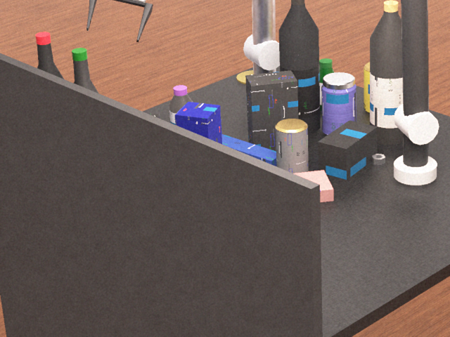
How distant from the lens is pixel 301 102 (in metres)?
2.762

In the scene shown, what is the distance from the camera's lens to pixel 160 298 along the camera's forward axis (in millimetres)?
2338

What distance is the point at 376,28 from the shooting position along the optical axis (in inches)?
104.35

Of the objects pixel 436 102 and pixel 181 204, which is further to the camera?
pixel 436 102

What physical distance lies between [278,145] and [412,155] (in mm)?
272

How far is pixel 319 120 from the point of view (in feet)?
9.233

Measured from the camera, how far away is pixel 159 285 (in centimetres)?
232.5

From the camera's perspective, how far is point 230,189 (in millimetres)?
2062

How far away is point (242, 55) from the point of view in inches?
213.76

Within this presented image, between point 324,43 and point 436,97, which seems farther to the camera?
point 324,43

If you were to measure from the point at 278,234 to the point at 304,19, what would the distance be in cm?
81.9

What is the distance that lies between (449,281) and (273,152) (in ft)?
4.117

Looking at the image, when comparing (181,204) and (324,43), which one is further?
(324,43)

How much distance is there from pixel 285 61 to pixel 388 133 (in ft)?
0.897

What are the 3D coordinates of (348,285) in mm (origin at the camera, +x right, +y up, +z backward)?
(219, -208, -2217)

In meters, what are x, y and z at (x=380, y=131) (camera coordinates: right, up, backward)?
(0.339, 0.081, -2.723)

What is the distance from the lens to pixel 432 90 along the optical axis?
4985 millimetres
